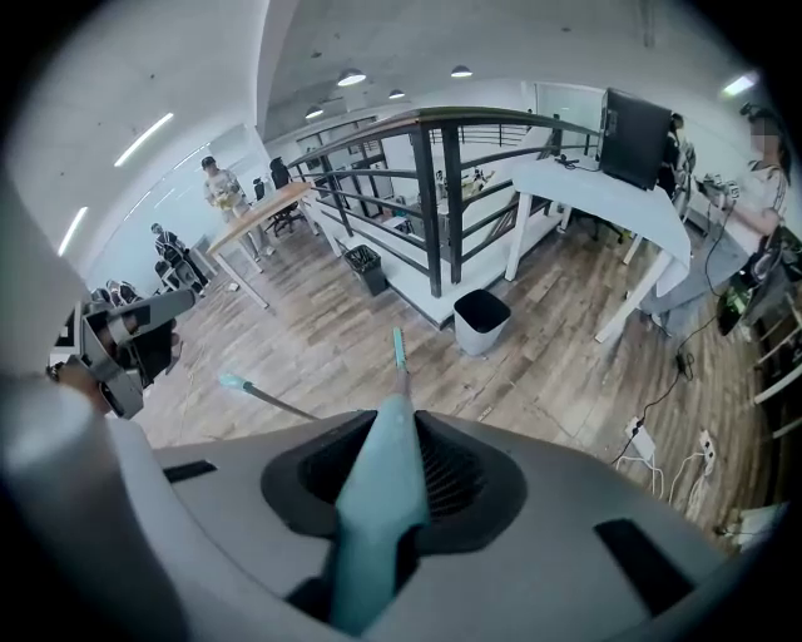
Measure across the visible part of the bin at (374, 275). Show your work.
Physical size ≈ 36.1 cm
Edge pixels: (355, 248), (385, 287)
Size in pixels = √((385 − 355)² + (287 − 248)²) = 49 px
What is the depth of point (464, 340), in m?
0.923
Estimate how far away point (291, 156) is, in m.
4.381
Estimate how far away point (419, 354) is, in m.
1.047
